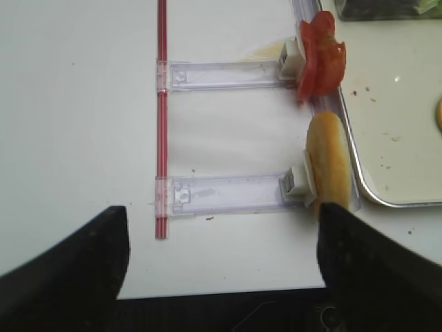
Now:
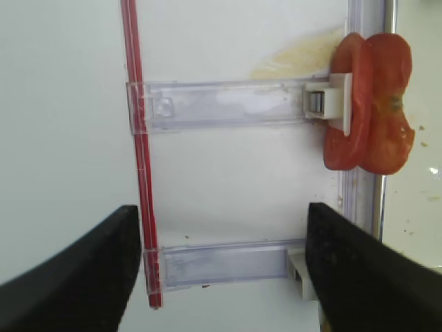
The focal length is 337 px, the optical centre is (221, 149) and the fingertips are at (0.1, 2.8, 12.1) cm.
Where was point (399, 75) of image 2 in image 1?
[327, 22]
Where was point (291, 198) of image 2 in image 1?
[278, 139]
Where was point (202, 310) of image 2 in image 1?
[205, 244]
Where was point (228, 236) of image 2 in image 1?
[229, 168]
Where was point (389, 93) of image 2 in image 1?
[325, 35]
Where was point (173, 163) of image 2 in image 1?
[185, 113]
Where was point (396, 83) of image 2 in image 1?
[327, 27]
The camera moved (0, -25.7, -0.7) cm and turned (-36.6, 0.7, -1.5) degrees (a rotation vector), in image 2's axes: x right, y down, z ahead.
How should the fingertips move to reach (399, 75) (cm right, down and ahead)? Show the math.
Match in image 1: (327, 22)
Lens distortion: small
Without the rotation = (327, 22) rotated by (36.6, -0.7, 1.5) degrees = (407, -366)
Disparity in y = -366 - 75 = -441 px
Pixels from centre = -366 - 149 = -515 px
Depth = (focal length × move down - pixels from centre × move ahead) / disparity = (337 × (-25.7) - (-515) × (-0.7)) / (-441) = (-8660.9 - 360.5) / (-441) = -9021.4 / (-441) = 20.5 cm
Right of the camera = (x - centre x) × depth / focal length = (399 - 221) × 20.5 / 337 = 10.8 cm
Down from the camera = (y - centre y) × depth / focal length = (75 - 149) × 20.5 / 337 = -4.5 cm
Offset = (right, down, depth) - fingertips = (10.8, -4.5, 20.5) - (0.1, 2.8, 12.1) = (10.7, -7.3, 8.4) cm
Would closing now pinch that exact spot? no
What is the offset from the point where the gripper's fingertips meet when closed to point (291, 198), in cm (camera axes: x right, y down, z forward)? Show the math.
Match in image 1: (278, 139)
Lens distortion: small
Without the rotation = (278, 139) rotated by (36.6, -0.7, 1.5) degrees = (292, -115)
Disparity in y = -115 - 198 = -313 px
Pixels from centre = -115 - 149 = -264 px
Depth = (focal length × move down - pixels from centre × move ahead) / disparity = (337 × (-25.7) - (-264) × (-0.7)) / (-313) = (-8660.9 - 184.8) / (-313) = -8845.7 / (-313) = 28.3 cm
Right of the camera = (x - centre x) × depth / focal length = (291 - 221) × 28.3 / 337 = 5.9 cm
Down from the camera = (y - centre y) × depth / focal length = (198 - 149) × 28.3 / 337 = 4.1 cm
Offset = (right, down, depth) - fingertips = (5.9, 4.1, 28.3) - (0.1, 2.8, 12.1) = (5.8, 1.3, 16.2) cm
Would closing now pinch that exact spot? no
